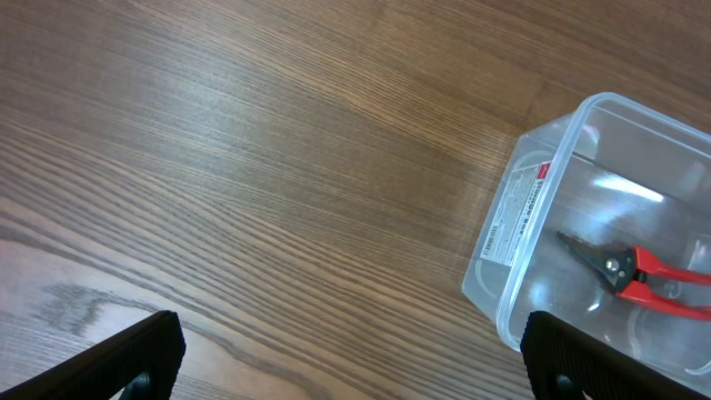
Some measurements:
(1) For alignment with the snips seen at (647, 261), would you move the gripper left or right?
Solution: Right.
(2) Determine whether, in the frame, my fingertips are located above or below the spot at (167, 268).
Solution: Below.
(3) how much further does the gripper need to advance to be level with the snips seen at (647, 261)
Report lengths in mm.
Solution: Approx. 197 millimetres.
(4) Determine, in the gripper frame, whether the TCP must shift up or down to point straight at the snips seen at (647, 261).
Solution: Down.
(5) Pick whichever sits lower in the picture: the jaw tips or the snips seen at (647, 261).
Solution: The jaw tips.
